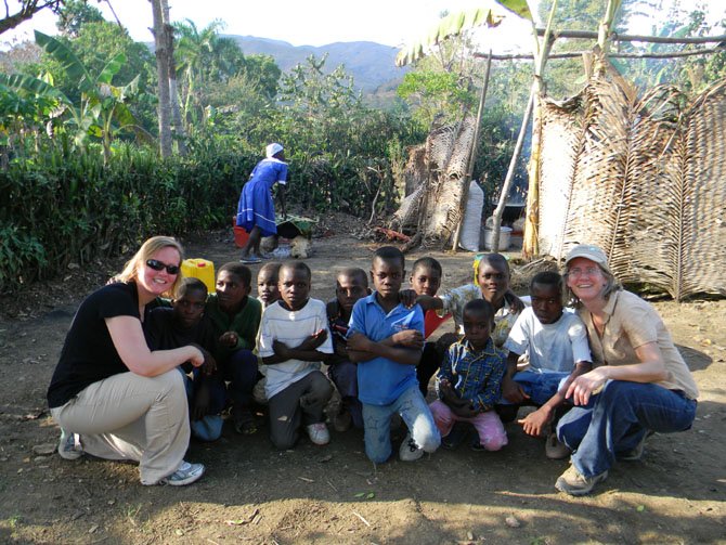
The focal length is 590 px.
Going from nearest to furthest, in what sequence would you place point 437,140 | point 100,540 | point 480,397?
point 100,540 → point 480,397 → point 437,140

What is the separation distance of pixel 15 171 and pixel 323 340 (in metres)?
4.33

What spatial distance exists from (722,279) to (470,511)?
4625mm

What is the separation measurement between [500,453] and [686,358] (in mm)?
2479

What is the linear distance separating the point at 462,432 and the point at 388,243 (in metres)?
7.38

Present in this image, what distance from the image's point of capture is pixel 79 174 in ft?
21.7

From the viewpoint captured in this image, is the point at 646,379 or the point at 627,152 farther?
the point at 627,152

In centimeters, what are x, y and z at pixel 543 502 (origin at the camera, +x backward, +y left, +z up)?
(-277, -85, -109)

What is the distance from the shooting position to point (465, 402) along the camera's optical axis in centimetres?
314

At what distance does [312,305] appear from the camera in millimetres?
3371

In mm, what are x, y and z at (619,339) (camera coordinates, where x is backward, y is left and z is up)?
(-2895, -1264, -331)

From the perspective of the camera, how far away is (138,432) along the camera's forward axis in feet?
9.45

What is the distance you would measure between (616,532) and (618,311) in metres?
0.99

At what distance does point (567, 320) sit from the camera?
3.16m

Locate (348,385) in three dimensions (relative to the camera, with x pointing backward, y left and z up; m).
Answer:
(-3.39, 0.08, -0.65)

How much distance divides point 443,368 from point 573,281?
856mm

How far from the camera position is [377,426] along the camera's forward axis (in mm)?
3135

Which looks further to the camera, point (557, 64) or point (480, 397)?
point (557, 64)

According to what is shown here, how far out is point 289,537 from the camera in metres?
2.51

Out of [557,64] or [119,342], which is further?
[557,64]

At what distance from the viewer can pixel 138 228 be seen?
8.06m

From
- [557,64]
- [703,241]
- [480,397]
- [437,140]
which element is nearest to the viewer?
[480,397]

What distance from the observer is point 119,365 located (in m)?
2.83
